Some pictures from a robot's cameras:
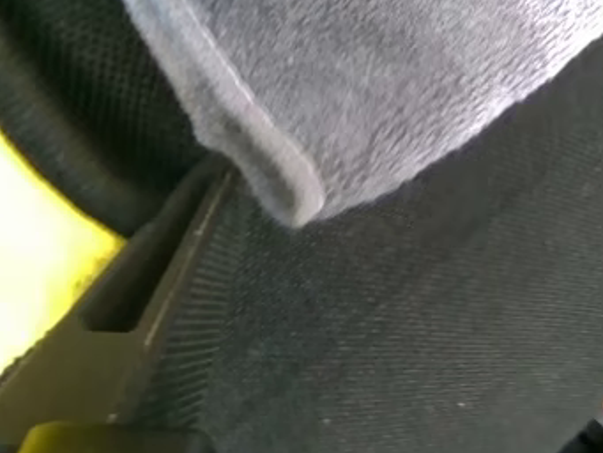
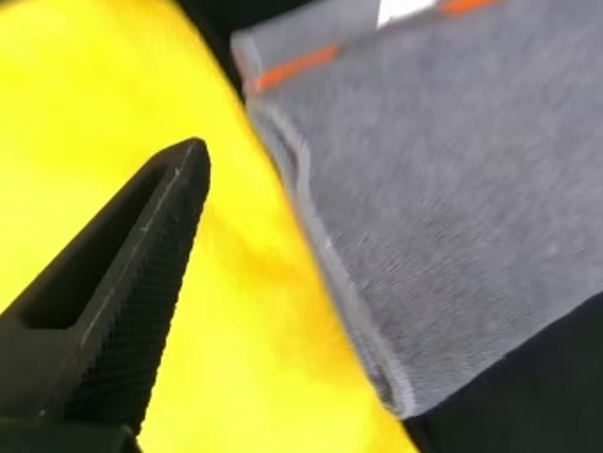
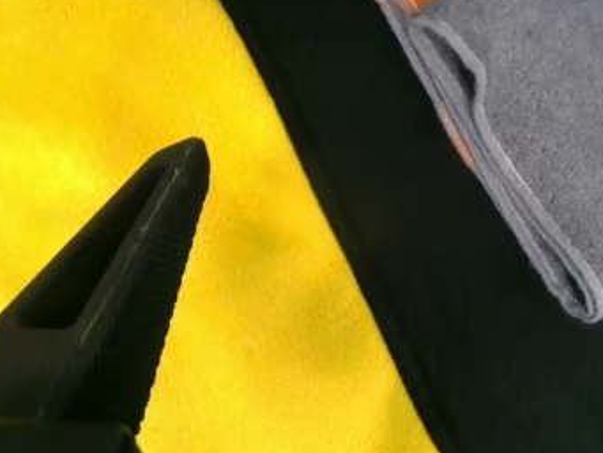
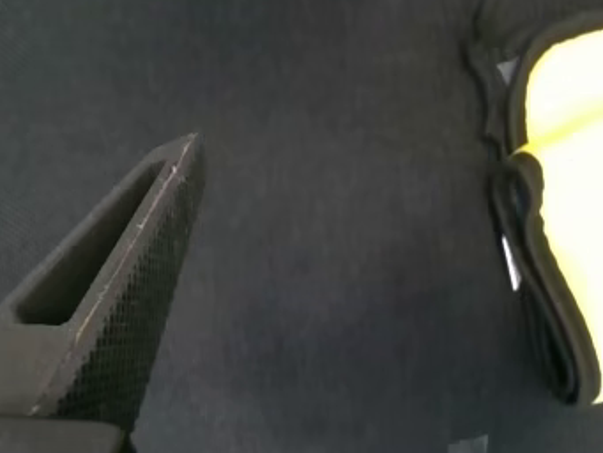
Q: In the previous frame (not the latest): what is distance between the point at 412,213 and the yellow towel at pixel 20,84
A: It comes to 150mm.
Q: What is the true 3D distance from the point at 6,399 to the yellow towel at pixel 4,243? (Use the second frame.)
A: Around 187mm, point to point.
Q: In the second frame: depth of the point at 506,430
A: Its depth is about 290mm.
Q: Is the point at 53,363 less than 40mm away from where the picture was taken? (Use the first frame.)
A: Nope.
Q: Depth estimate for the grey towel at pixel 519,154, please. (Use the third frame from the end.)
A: The depth is 290mm.
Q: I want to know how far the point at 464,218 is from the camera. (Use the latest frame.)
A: Somewhere near 241mm.
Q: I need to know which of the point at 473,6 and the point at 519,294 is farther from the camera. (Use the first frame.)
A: I think the point at 519,294.
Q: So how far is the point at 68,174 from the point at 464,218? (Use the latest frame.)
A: Somewhere around 159mm.
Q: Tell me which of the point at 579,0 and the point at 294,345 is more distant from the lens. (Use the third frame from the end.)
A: That's the point at 579,0.
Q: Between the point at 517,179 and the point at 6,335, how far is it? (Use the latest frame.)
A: Straight line: 203mm.
